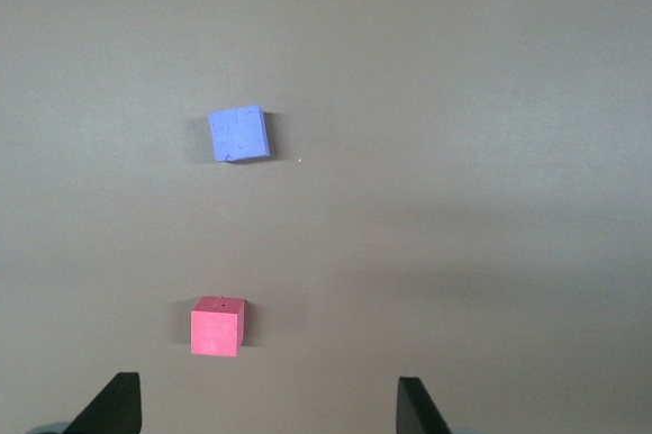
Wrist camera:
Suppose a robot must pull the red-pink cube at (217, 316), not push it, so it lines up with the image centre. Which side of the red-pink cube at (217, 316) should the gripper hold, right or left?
right
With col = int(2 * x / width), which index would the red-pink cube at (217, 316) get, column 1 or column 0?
column 0
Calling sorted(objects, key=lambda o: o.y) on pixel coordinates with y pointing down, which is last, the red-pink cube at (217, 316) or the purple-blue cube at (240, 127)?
the red-pink cube
